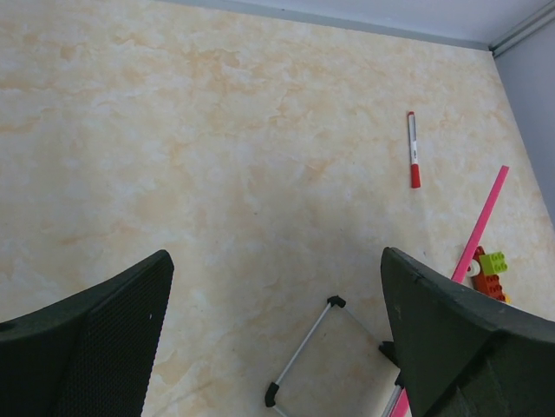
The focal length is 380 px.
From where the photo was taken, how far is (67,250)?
1.233 ft

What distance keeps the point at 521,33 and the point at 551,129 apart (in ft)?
0.726

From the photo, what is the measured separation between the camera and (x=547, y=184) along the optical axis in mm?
786

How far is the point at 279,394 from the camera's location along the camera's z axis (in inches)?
16.97

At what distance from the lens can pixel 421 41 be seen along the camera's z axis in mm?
728

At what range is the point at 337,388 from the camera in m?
0.464

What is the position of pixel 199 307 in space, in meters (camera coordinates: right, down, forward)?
(-0.088, 0.110, 0.417)

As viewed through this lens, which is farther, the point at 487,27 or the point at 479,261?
the point at 487,27

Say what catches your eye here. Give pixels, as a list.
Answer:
- wire leg (303, 344)

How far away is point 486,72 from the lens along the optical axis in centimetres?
80.3

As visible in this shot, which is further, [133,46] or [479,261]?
[479,261]

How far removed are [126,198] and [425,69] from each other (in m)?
0.594

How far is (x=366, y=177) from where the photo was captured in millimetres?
574

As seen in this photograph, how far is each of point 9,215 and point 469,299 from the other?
411mm

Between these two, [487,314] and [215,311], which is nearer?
[487,314]

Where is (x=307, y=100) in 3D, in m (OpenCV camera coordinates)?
(0.045, -0.162, 0.564)

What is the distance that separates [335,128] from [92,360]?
0.530 meters

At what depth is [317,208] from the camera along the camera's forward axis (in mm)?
520
